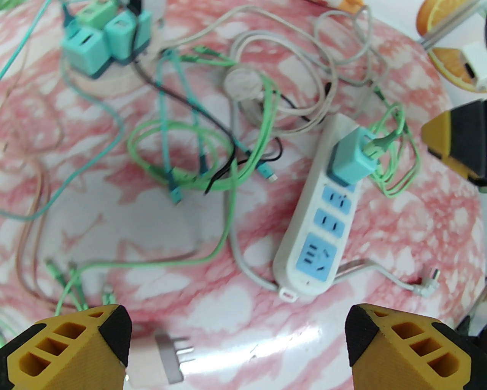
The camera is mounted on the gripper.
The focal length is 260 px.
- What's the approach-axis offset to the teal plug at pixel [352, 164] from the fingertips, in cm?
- About 11.8 cm along the axis.
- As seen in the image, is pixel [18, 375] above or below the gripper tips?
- In the image, pixel [18, 375] is below the gripper tips.
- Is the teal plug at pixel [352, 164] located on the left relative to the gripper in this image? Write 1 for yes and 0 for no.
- 0
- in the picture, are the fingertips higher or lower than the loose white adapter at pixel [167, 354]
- In the picture, the fingertips appear higher than the loose white adapter at pixel [167, 354].
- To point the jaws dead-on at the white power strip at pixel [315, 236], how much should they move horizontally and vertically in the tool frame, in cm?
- The in-plane displacement from the gripper axis to the white power strip at pixel [315, 236] amounts to 7.6 cm to the right and 4.2 cm down.
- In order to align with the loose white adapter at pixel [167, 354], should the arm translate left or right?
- Left, that's it.
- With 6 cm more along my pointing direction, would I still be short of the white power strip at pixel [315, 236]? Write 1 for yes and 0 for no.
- 1
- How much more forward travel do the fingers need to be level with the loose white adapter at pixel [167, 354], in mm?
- That'd be 31 mm.
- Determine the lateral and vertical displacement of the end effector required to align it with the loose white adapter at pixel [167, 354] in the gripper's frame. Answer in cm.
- It's 4.6 cm to the left and 10.0 cm down.
